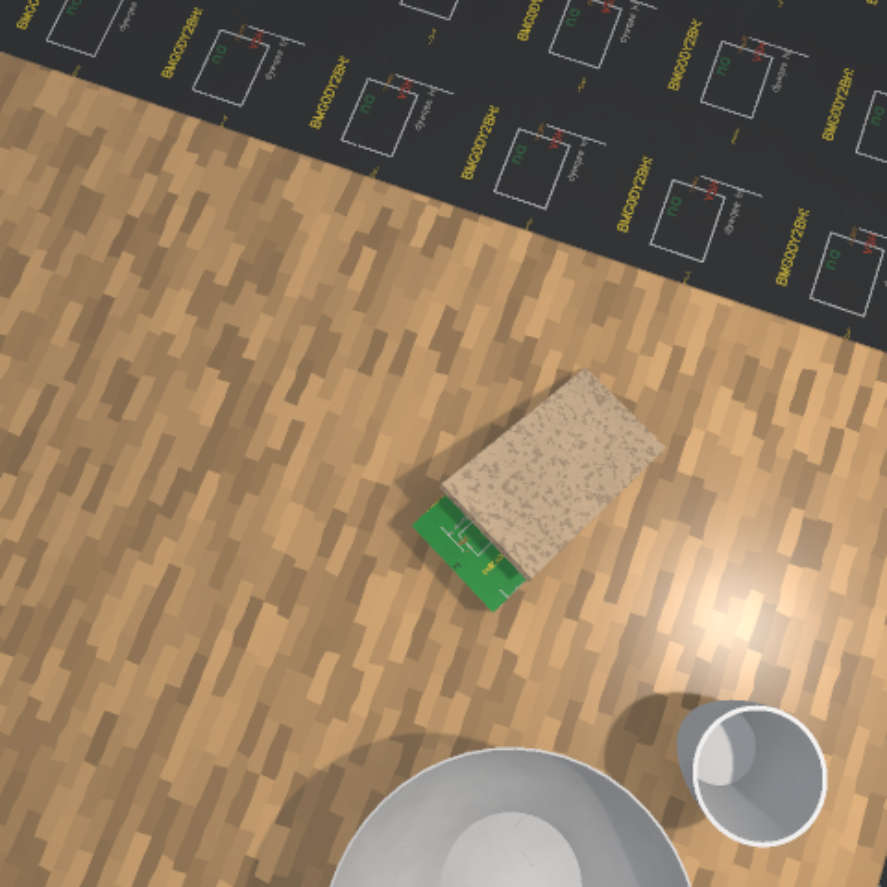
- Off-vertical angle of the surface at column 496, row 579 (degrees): 90
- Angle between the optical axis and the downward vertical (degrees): 11
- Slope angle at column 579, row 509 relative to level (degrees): 25
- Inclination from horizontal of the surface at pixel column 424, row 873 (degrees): 52
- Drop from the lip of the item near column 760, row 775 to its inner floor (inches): 4
